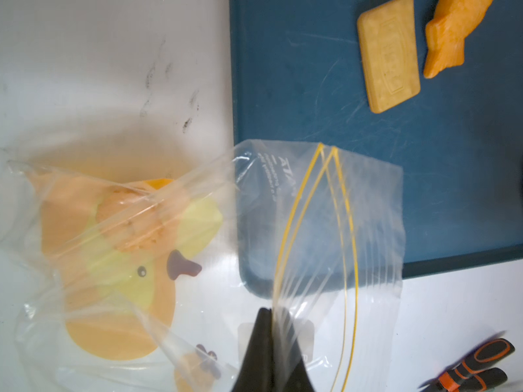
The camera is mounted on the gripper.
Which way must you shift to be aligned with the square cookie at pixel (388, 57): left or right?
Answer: From what I can see, right.
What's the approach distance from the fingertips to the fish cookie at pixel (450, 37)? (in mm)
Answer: Around 107 mm to go.
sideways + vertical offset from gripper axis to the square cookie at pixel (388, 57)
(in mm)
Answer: Go 73 mm to the right and 98 mm up.
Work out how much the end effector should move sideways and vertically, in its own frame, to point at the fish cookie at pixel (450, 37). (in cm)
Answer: The alignment correction needed for the fish cookie at pixel (450, 37) in the end effector's frame is 11.4 cm to the right and 11.0 cm up.
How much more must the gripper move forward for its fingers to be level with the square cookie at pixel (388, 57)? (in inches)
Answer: Roughly 3.9 in ahead of the tips.
